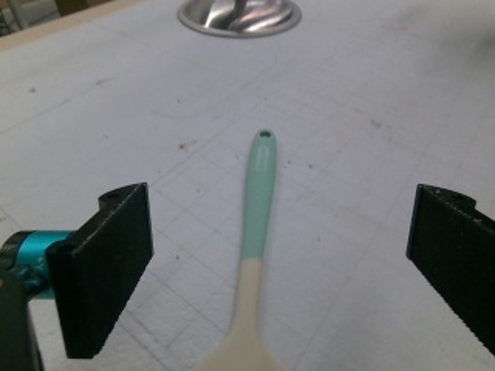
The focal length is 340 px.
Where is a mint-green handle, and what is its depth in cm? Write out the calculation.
Location: (262, 164)
Endpoints: (244, 193), (270, 196)
Size in the image = sqrt((270 - 244)^2 + (196 - 193)^2) = 26 px
Physical size ≈ 1.6 cm
Distance from the camera = focal length * physical size / size in the image = 340 * 1.6 / 26 = 20.9 cm
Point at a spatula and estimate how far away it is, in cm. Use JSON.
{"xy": [242, 354], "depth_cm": 14.2}
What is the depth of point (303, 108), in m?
0.271
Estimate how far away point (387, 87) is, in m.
0.296
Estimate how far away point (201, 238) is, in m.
0.182
